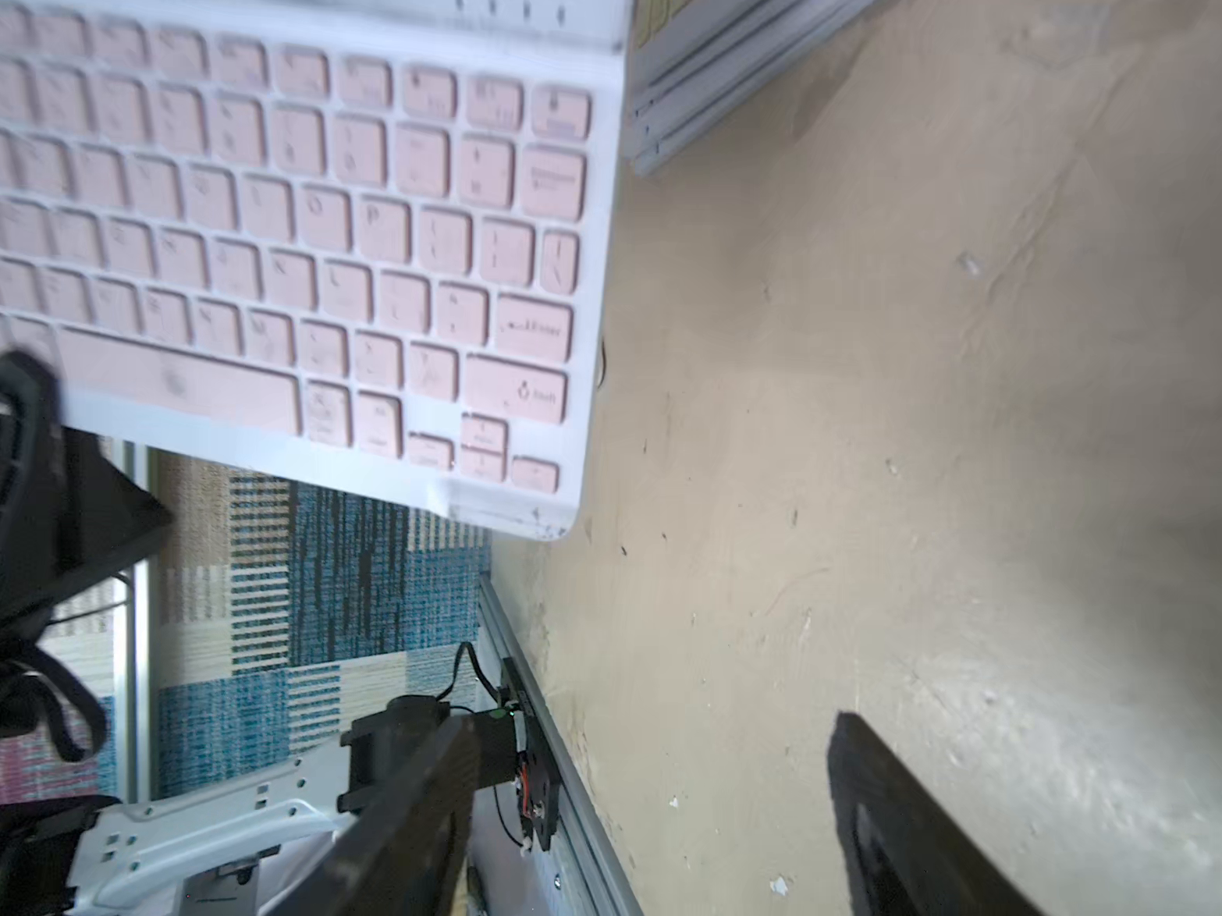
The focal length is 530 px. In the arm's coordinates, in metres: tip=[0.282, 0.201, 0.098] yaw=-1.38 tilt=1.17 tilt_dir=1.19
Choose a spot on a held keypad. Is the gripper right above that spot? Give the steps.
Held keypad: pixel (276, 222)
Going straight down, the gripper lands at: (956, 669)
Gap right in the image ≈ -0.094 m
Gap up in the image ≈ 0.112 m
Image right, in the arm's axes = (cos(yaw), sin(yaw)) = (cos(-1.38), sin(-1.38)) = (0.190, -0.982)
Image up, in the arm's axes = (-sin(yaw), cos(yaw)) = (0.982, 0.190)
Move = gap right · image right + gap up · image up = -0.094 · (0.190, -0.982) + 0.112 · (0.982, 0.190) = (0.092, 0.114) m
Goal = tip + move = (0.282, 0.201) + (0.092, 0.114) = (0.374, 0.315) m
Length of the move = √(0.092² + 0.114²) = 0.146 m
Lined up (within 0.02 m)? 0.146 ≥ 0.02, so no
